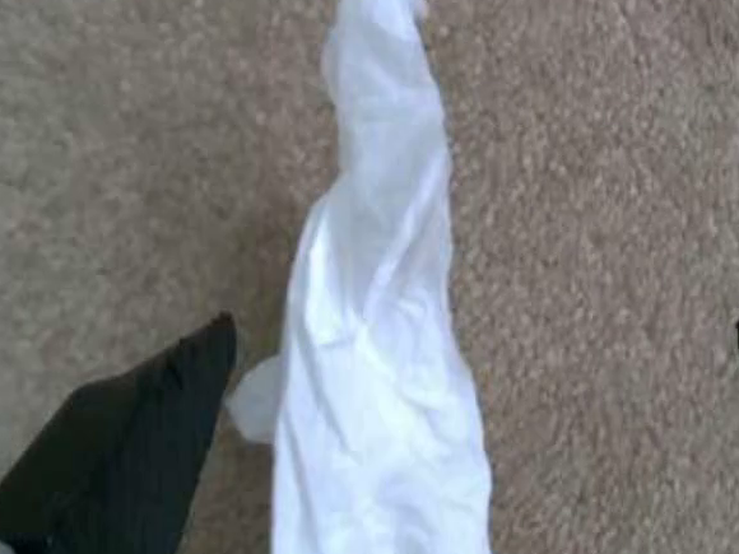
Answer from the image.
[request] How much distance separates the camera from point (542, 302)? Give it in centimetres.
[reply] 17.3 centimeters.
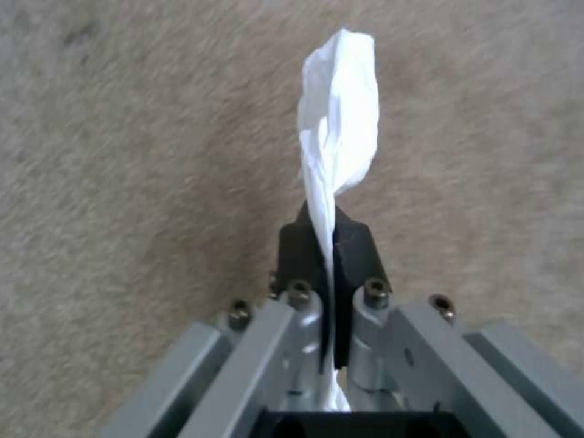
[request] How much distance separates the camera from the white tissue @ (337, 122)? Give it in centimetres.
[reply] 11.9 centimeters.
